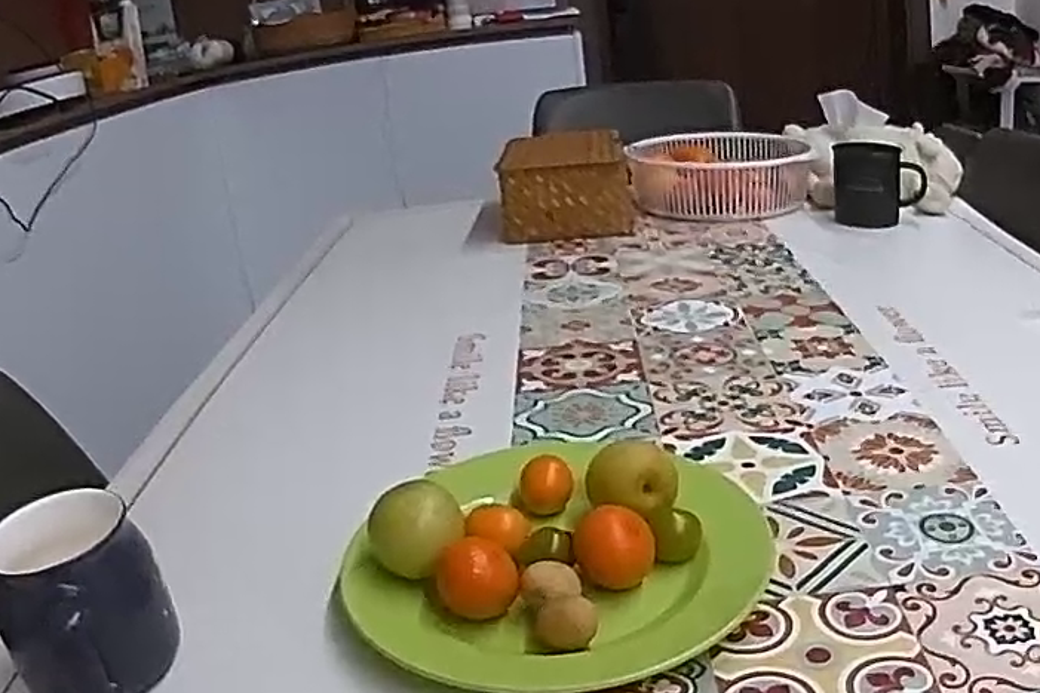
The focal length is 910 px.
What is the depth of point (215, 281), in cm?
200.3
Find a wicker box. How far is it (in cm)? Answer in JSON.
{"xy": [565, 186], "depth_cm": 104.1}
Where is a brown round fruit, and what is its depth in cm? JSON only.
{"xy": [565, 622], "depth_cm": 40.3}
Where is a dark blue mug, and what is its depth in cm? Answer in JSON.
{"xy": [88, 615], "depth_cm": 38.4}
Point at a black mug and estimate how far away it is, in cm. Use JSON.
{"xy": [870, 172], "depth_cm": 98.1}
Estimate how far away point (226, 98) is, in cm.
202.1
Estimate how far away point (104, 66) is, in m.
1.699
